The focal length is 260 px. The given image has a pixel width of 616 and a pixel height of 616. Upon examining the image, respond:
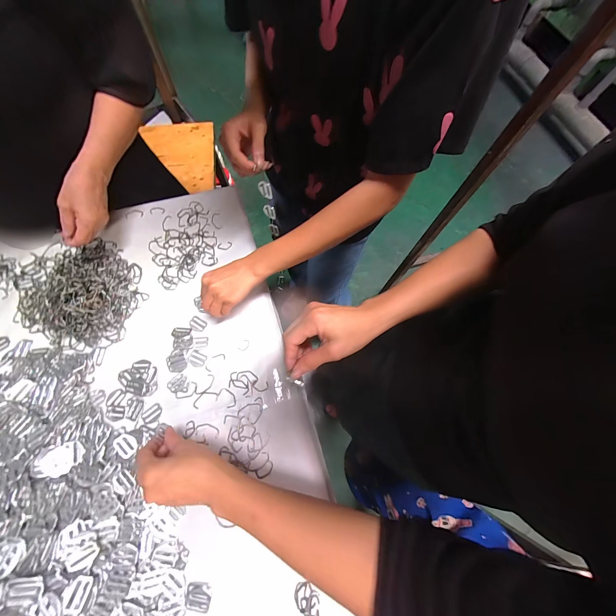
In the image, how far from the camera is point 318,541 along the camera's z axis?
0.241 metres

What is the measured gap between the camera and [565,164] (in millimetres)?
1752

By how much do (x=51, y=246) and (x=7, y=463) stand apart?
0.378 metres

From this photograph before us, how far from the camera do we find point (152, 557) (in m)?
0.359

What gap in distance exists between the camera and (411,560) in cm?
21.0

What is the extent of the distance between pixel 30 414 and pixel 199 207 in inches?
17.75

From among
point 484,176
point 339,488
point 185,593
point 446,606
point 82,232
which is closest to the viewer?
point 446,606

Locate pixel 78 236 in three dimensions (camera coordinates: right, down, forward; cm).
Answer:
(-38.7, -12.0, 44.5)

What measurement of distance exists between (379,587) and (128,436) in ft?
1.271

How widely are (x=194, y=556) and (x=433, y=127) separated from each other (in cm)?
63.1

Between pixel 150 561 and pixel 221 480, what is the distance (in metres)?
0.212

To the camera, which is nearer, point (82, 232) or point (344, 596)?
point (344, 596)

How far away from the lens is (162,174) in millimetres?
665

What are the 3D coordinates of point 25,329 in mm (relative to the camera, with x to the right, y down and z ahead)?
(-494, 37, 463)

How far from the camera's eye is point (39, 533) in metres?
0.331

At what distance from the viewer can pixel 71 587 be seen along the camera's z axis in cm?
32.0

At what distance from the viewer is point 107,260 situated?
20.18 inches

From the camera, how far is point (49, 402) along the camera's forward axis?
0.403 m

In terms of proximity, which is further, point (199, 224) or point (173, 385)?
point (199, 224)

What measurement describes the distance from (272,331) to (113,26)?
0.523 metres

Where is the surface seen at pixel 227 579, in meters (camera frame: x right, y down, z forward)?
(-0.112, 0.375, 0.364)

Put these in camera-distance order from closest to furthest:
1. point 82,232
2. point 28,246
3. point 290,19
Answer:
1. point 290,19
2. point 82,232
3. point 28,246

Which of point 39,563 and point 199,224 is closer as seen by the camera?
point 39,563
